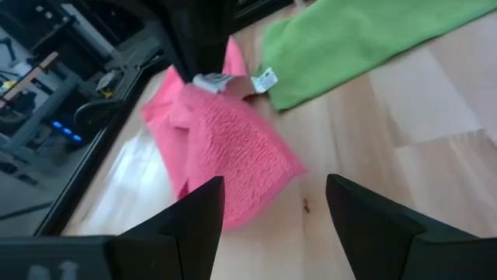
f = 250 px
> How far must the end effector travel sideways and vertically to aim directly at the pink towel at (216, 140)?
0.029 m to the left; 0.010 m up.
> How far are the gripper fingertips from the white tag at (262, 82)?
0.165 m.
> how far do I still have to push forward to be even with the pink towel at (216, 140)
0.031 m.
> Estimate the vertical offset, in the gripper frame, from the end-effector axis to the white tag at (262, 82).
0.025 m up.
